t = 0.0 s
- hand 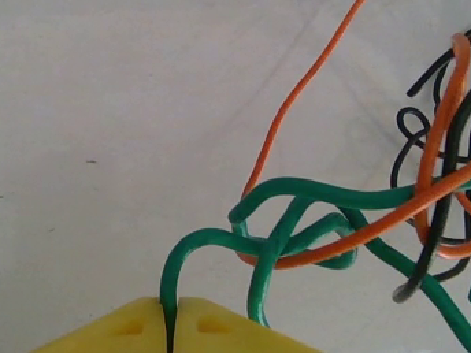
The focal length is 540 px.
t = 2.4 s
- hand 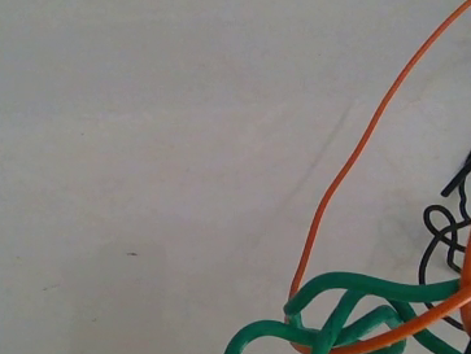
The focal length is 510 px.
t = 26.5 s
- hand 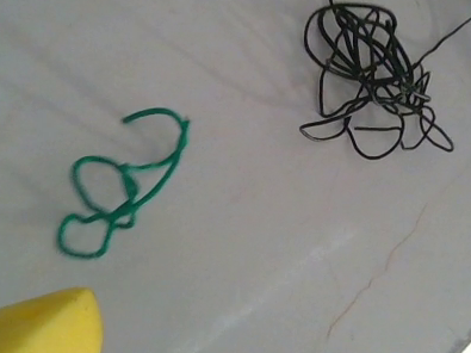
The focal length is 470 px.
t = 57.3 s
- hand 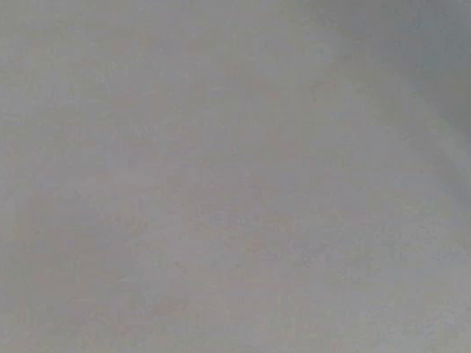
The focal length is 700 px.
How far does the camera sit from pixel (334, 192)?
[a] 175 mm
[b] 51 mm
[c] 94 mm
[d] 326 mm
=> d
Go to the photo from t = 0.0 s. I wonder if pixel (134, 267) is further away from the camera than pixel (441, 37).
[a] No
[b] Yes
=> a
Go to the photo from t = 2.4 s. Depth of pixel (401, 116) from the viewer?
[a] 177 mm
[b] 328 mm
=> a
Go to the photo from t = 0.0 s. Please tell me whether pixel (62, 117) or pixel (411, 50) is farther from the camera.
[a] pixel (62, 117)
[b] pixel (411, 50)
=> b
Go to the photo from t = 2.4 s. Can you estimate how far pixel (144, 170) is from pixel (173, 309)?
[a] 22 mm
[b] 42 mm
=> b
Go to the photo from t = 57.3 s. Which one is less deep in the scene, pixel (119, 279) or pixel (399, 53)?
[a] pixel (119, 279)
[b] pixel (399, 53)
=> a
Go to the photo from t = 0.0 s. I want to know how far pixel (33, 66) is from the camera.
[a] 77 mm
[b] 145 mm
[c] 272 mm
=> b
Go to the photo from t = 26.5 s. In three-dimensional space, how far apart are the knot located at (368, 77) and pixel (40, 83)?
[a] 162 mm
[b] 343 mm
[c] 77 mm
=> a
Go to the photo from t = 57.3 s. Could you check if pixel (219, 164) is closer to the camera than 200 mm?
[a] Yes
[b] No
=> b
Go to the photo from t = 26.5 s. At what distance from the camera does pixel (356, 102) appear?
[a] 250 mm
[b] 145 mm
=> a
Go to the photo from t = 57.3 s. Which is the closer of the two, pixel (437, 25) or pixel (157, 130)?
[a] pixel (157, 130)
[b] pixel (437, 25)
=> a
